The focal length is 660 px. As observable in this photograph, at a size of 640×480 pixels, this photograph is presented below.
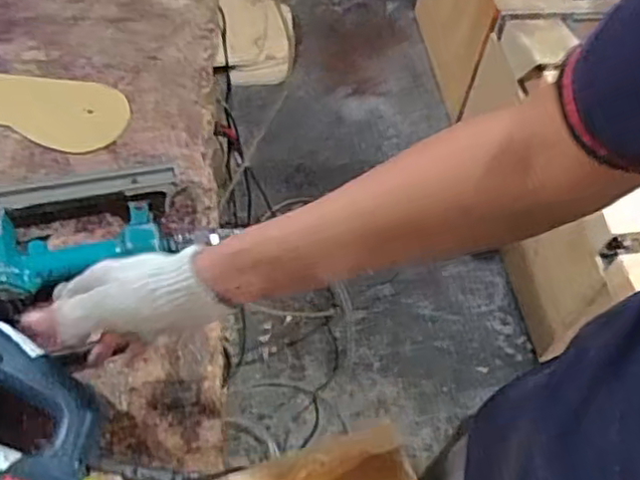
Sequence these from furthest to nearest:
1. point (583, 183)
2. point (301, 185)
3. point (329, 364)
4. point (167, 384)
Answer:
1. point (301, 185)
2. point (329, 364)
3. point (167, 384)
4. point (583, 183)

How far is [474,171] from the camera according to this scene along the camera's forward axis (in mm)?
426

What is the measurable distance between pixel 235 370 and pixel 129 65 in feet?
2.424

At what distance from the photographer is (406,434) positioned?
1349 millimetres

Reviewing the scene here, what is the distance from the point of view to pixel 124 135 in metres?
0.782

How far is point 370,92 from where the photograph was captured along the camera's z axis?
73.61 inches

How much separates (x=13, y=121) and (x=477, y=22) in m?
1.342

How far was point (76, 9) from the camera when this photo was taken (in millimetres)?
900

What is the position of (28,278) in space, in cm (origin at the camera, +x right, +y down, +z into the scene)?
(-27.4, 3.6, 62.3)

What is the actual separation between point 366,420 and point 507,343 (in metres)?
0.374

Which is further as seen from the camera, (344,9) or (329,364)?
(344,9)

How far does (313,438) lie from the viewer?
1.320 m

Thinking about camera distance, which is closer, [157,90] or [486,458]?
[486,458]

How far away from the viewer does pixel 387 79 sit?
1.888 meters

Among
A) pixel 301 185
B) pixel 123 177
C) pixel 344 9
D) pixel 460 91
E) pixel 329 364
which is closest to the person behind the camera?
pixel 123 177

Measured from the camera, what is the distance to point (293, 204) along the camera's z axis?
1.621 m

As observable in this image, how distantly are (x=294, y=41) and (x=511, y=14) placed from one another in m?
0.658

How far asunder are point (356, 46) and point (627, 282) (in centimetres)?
114.3

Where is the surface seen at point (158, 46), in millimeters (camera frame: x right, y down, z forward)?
(-213, -255, 873)

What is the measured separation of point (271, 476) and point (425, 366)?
0.925 meters

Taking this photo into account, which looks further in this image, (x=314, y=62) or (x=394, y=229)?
(x=314, y=62)

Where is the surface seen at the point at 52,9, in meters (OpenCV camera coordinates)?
(-0.363, -0.313, 0.900)

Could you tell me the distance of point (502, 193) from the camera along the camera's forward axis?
1.403 feet
